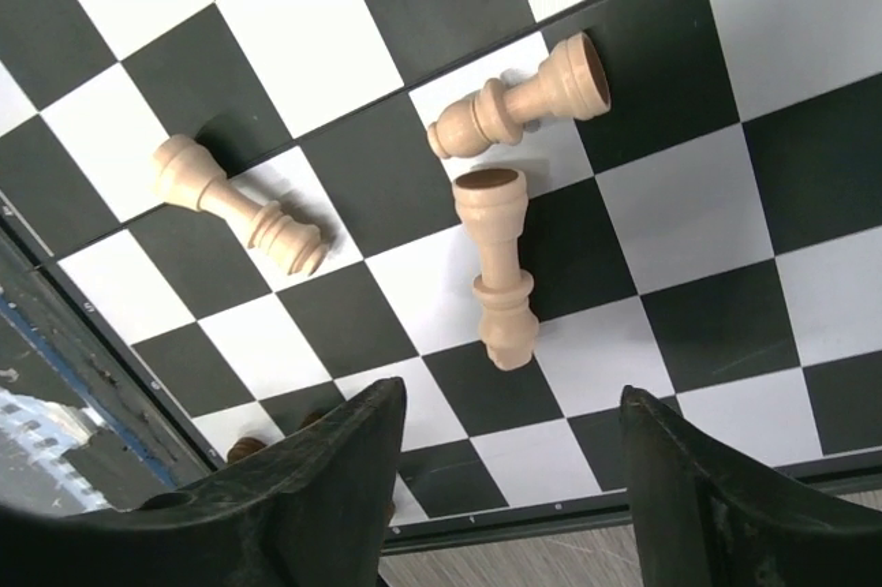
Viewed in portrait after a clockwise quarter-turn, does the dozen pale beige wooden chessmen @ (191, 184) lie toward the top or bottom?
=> top
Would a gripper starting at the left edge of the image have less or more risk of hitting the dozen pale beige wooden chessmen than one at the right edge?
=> more
